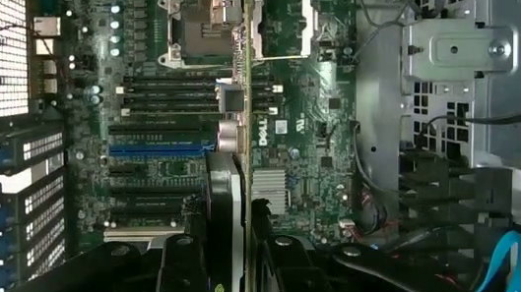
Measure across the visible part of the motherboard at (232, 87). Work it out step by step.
Actual size ≈ 30.7 cm
Edges: (34, 93), (354, 84)
Apparent size = √((354 − 34)² + (93 − 84)²) = 320 px
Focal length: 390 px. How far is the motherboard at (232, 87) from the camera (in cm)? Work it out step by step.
Distance from the camera = focal length × actual size / apparent size = 390 × 30.7 / 320 = 37.4 cm
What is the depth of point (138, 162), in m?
0.38
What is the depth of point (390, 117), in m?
0.40
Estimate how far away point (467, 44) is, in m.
0.30
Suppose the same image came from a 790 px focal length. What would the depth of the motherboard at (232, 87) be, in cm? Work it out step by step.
Distance from the camera = focal length × actual size / apparent size = 790 × 30.7 / 320 = 75.8 cm
